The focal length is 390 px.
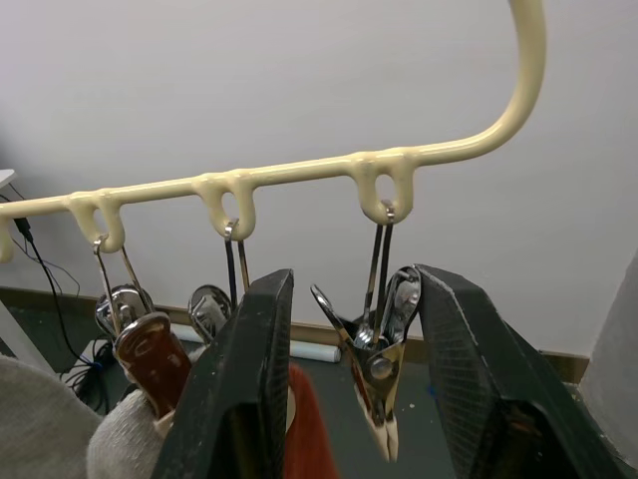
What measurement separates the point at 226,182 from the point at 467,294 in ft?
0.258

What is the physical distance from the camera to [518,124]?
111mm

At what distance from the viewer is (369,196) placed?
0.128 m

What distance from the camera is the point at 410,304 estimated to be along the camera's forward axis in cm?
11.1

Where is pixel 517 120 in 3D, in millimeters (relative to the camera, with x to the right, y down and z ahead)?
(57, -33, 111)

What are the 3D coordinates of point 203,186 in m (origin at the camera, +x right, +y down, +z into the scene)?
(-0.038, -0.017, 0.129)

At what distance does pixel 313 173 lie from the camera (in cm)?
12.6

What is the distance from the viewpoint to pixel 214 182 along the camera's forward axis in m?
0.123

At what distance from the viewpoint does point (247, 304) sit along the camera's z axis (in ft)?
0.255

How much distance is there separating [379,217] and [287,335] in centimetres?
6.1

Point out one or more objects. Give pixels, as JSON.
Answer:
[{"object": "empty clip", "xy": [379, 358]}]

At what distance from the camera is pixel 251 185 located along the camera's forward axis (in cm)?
12.4

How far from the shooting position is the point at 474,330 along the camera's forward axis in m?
0.070
